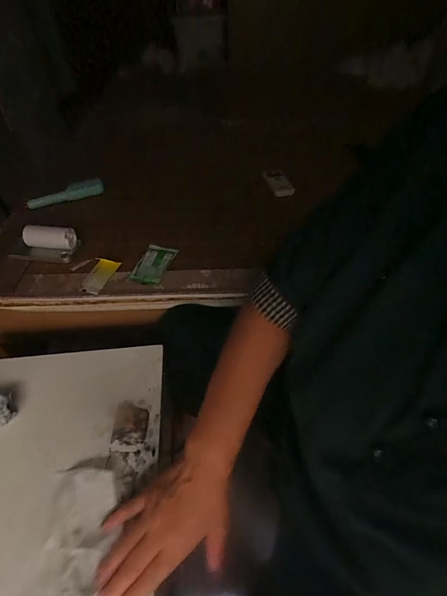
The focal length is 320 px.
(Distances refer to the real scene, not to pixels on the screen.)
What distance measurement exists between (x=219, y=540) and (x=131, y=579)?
0.309ft

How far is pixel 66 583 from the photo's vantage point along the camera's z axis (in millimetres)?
330

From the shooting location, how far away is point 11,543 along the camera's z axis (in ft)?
1.16

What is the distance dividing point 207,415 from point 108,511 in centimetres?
16.1

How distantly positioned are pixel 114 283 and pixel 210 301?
0.622 ft

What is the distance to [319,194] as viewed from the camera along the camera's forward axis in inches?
28.31

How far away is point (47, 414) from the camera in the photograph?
1.495ft

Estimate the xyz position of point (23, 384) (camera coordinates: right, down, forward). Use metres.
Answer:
(-0.300, 0.130, 0.484)

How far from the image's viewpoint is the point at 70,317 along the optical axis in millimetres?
662

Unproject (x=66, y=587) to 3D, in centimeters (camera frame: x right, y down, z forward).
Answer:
(-15.9, 29.4, 32.8)

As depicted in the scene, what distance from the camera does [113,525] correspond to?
0.36 meters

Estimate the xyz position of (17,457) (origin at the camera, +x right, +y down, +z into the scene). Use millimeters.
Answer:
(-266, 207, 418)

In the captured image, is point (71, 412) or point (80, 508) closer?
point (80, 508)

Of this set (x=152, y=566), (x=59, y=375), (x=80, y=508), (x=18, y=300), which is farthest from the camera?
(x=18, y=300)

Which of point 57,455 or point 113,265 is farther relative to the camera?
point 113,265

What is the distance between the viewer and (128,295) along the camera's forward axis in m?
0.62

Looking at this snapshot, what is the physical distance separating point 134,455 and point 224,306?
0.32 metres

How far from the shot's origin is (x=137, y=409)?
462 mm

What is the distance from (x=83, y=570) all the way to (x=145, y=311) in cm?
41.2

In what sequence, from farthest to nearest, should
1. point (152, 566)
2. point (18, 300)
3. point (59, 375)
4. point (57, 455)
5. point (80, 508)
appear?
point (18, 300) → point (59, 375) → point (57, 455) → point (80, 508) → point (152, 566)

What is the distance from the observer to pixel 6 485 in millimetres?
396

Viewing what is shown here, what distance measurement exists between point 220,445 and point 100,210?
0.74 m
